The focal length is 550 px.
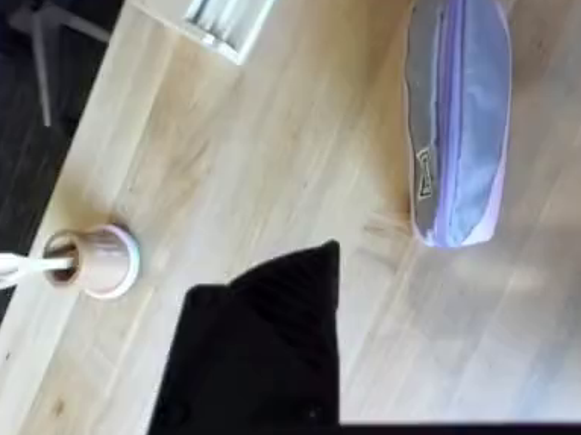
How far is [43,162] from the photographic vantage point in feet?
5.920

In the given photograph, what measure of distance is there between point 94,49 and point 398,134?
4.754 ft

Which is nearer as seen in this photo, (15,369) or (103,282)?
(103,282)

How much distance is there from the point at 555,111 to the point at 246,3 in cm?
31.8

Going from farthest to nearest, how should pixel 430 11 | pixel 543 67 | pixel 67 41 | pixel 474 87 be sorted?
pixel 67 41 > pixel 543 67 > pixel 430 11 > pixel 474 87

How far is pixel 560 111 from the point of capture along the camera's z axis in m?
0.450

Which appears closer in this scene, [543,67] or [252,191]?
[543,67]

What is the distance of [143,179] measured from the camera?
2.066ft

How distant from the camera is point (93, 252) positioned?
0.593 metres

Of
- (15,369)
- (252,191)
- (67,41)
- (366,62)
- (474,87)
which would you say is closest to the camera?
(474,87)

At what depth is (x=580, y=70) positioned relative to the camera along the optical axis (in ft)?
1.465

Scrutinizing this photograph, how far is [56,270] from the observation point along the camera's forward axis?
0.625m

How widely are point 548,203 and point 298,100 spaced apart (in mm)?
258

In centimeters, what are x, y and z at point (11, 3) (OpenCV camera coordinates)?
(-77.0, -59.3, 163.4)

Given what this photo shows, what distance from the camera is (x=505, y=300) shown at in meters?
0.454

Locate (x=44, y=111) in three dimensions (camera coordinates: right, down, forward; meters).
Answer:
(-0.709, -0.307, 1.690)

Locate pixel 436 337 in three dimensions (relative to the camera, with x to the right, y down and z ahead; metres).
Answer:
(0.129, 0.106, 0.477)

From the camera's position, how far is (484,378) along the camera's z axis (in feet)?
1.497

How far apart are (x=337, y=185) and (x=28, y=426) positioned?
18.33 inches

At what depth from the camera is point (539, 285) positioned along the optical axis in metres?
0.444

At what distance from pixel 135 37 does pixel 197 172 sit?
0.181 m

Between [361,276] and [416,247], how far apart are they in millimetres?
58

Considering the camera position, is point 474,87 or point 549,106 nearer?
point 474,87
